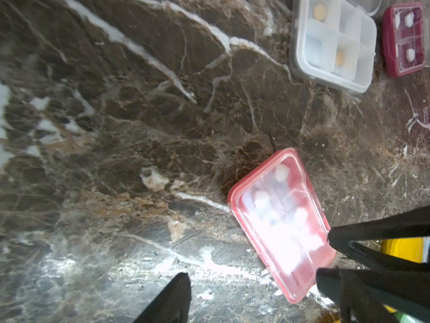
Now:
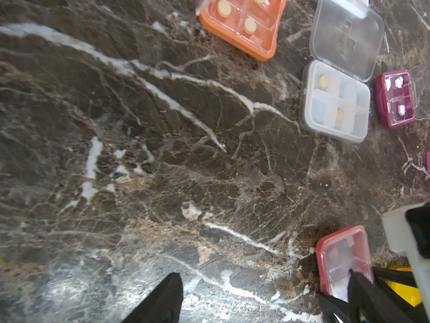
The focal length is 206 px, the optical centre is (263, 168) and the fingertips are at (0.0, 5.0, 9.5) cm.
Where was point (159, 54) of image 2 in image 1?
out of view
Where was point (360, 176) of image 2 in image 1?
[361, 134]
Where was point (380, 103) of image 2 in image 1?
[387, 45]
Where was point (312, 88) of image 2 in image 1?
[305, 19]
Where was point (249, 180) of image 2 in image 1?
[229, 140]
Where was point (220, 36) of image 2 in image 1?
out of view
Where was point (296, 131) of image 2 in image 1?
[286, 78]
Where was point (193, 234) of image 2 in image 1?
[160, 208]
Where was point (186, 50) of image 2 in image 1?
out of view
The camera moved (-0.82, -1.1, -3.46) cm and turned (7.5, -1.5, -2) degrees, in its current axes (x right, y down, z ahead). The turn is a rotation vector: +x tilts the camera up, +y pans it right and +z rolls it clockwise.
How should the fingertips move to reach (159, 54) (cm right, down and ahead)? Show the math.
In image 1: out of view, so can't triangulate
Estimated depth ≈ 15.5 cm
Right of the camera ≈ -7.9 cm
Down from the camera ≈ -8.1 cm
Offset = (right, down, depth) − fingertips = (-7.9, -8.1, 15.5) − (0.0, 5.0, 9.5) = (-7.9, -13.1, 6.0) cm
Is that point where the fingertips would close? no
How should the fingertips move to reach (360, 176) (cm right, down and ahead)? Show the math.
In image 1: (361, 134)
Lens distortion: small, but non-square pixels can throw off triangulation
Estimated depth ≈ 26.6 cm
Right of the camera ≈ 12.6 cm
Down from the camera ≈ 0.9 cm
Offset = (right, down, depth) − fingertips = (12.6, 0.9, 26.6) − (0.0, 5.0, 9.5) = (12.6, -4.1, 17.1) cm
Is that point where the fingertips would close? no
